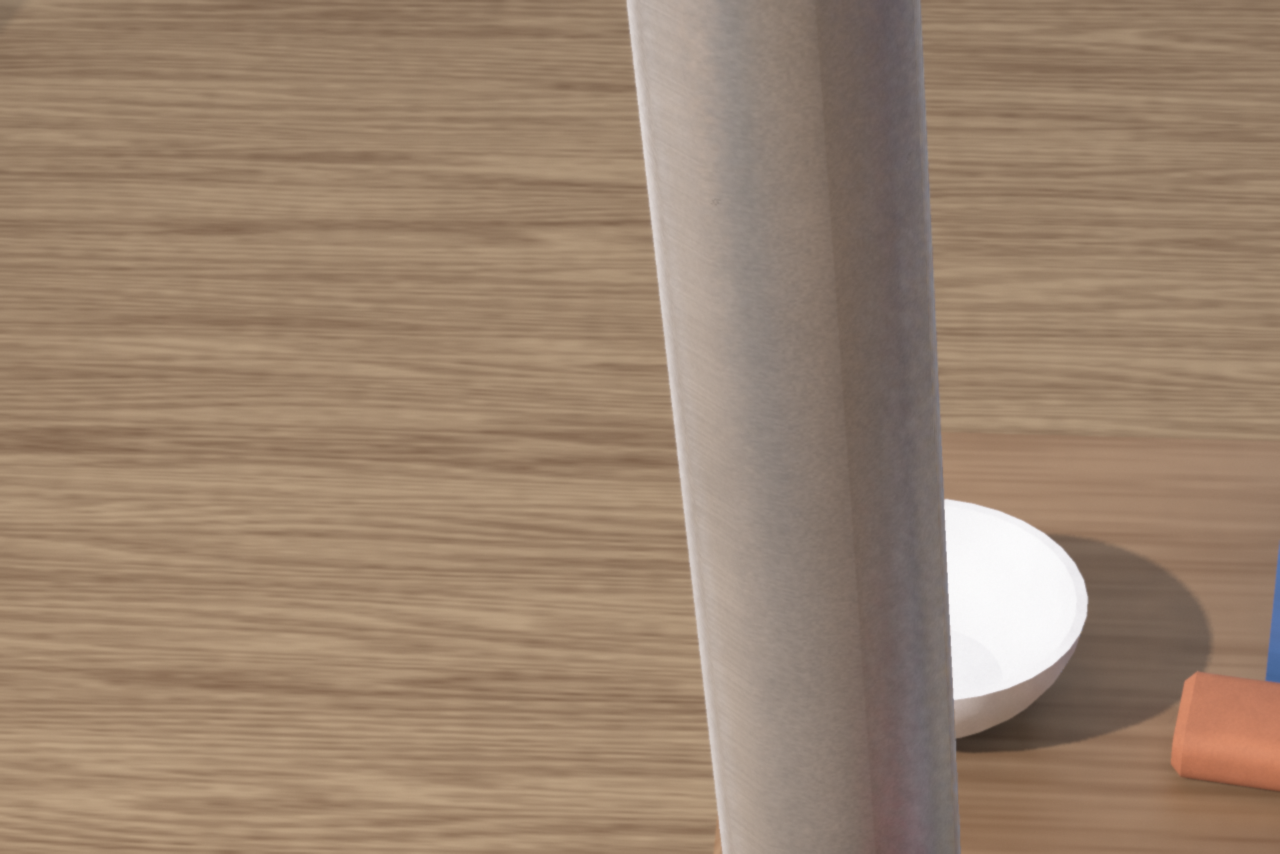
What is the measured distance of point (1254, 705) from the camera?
900mm

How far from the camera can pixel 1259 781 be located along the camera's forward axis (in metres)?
0.890

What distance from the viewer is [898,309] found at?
0.535m

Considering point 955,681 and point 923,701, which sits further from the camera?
point 955,681

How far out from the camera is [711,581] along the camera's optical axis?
576mm

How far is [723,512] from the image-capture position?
0.561 m

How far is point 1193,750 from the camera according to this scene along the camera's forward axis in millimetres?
891

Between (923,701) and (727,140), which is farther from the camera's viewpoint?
(923,701)

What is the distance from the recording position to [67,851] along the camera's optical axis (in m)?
1.916

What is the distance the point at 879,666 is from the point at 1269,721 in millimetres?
343

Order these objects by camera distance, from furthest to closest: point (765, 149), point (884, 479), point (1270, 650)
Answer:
point (1270, 650)
point (884, 479)
point (765, 149)

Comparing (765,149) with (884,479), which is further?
(884,479)

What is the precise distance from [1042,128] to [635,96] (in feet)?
1.048

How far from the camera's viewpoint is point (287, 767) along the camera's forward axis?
1.972 meters

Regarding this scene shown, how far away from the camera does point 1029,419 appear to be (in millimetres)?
2249

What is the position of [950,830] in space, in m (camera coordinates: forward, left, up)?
(0.619, -0.057, -0.075)

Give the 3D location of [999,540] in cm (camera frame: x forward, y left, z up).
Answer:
(94.7, -10.2, -3.2)

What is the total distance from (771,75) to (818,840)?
164mm

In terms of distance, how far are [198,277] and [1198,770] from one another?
1.615 metres

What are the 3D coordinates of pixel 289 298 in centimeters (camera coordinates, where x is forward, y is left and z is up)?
(239.9, 25.1, 9.2)

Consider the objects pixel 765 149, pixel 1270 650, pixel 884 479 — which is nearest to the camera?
pixel 765 149

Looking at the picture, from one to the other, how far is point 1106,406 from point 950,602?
4.354 feet

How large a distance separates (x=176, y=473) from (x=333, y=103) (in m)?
0.505
